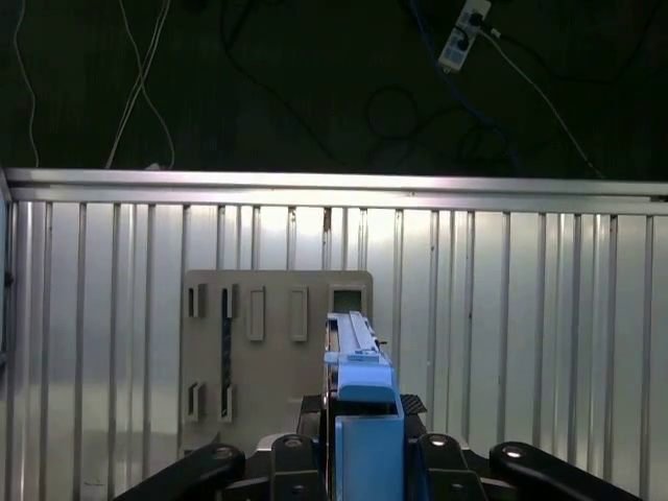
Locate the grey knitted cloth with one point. Not visible.
